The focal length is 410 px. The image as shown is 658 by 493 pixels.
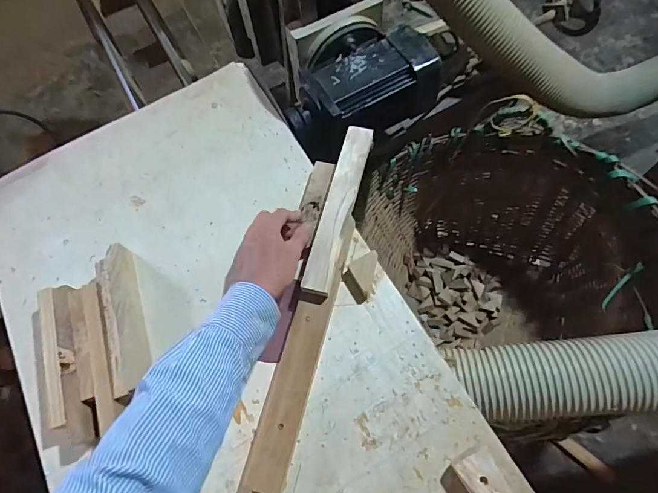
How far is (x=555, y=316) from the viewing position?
133.0cm

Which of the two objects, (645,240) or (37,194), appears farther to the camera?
(645,240)

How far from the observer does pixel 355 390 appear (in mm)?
536

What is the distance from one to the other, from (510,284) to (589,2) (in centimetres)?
88.3

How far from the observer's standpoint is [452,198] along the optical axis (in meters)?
1.441

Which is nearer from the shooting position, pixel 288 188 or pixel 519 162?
pixel 288 188

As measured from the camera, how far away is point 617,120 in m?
1.762

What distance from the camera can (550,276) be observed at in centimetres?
139.4

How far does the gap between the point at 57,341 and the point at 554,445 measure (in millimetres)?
1394

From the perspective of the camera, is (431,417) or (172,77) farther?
(172,77)

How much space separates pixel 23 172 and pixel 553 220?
1350 millimetres

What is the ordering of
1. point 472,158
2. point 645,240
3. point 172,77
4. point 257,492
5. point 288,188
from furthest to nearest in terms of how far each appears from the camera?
point 472,158, point 172,77, point 645,240, point 288,188, point 257,492

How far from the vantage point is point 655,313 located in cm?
88.0

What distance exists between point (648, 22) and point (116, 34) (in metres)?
2.382

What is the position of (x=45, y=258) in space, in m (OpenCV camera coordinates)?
(-0.433, 0.018, 0.633)

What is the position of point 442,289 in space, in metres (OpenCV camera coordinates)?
(0.391, 0.149, 1.419)

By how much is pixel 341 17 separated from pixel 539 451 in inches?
54.22

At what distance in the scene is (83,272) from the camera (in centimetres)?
61.3

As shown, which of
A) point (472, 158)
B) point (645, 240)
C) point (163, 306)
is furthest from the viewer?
point (472, 158)

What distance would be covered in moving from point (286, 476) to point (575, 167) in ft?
3.278

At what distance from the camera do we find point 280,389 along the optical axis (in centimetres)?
52.3

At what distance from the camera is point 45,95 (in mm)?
1990

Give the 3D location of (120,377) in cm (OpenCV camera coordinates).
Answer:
(-26.6, 16.7, 52.7)
